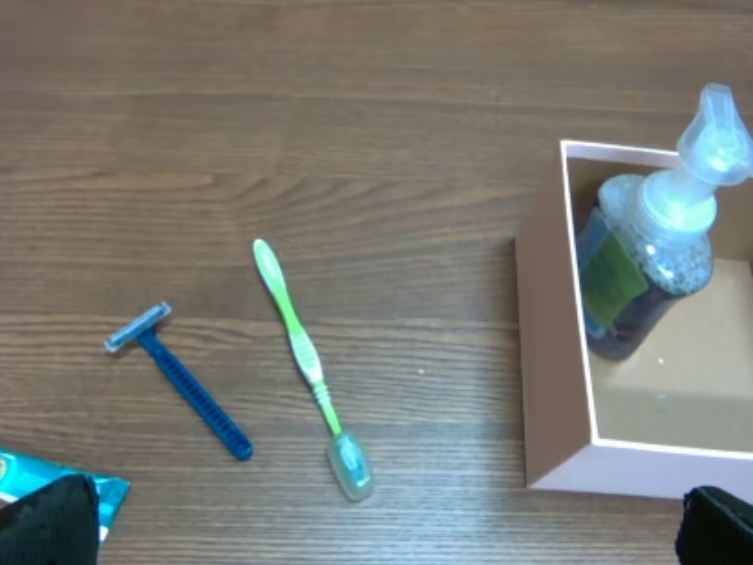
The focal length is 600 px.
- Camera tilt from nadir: 31 degrees
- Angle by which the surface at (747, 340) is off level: 0 degrees
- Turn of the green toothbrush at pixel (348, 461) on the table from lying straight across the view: 66 degrees
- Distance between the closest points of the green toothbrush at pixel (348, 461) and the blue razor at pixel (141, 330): 4.2 centimeters
